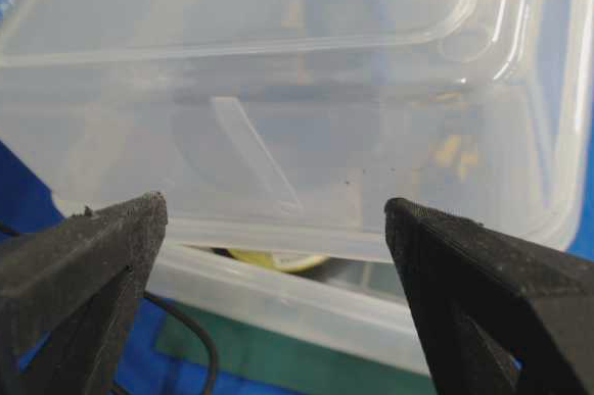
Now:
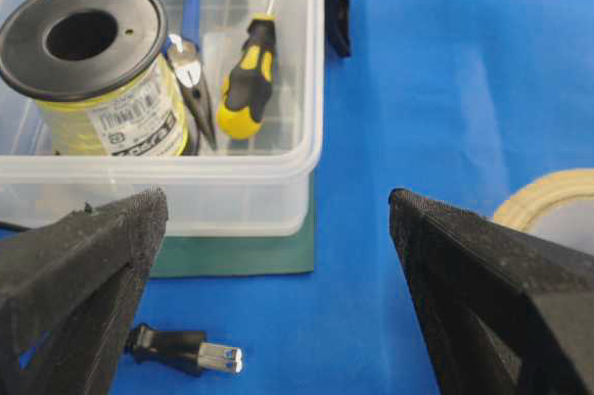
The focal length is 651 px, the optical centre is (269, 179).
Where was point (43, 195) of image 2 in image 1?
[198, 284]
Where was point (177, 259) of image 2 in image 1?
[321, 375]
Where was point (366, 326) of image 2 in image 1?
out of view
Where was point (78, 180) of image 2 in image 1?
[246, 288]
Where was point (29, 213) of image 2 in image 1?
[172, 288]
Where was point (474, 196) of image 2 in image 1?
out of view
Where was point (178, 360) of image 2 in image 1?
out of view
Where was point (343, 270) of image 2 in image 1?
out of view
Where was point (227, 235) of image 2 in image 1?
[384, 362]
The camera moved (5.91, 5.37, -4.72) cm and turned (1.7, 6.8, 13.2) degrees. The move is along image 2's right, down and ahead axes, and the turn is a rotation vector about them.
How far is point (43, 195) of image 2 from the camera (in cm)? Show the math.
Same point in image 1: (198, 284)
Lens distortion: small
With the camera's turn undone = (198, 284) rotated by (-1.7, -6.8, -13.2) degrees = (147, 329)
Disparity in y = 329 - 195 = 134 px
Pixels from centre = 329 - 179 = 150 px
Depth = (focal length * move down - pixels from centre * move ahead) / disparity = (651 * 5.37 - 150 * (-4.72)) / 134 = (3495.87 - (-708)) / 134 = 4203.87 / 134 = 31.4 cm
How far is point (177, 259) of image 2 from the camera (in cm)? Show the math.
Same point in image 1: (321, 375)
Lens distortion: small
With the camera's turn undone = (321, 375) rotated by (-1.7, -6.8, -13.2) degrees = (290, 386)
Disparity in y = 386 - 259 = 127 px
Pixels from centre = 386 - 179 = 207 px
Depth = (focal length * move down - pixels from centre * move ahead) / disparity = (651 * 5.37 - 207 * (-4.72)) / 127 = (3495.87 - (-977.04)) / 127 = 4472.91 / 127 = 35.2 cm
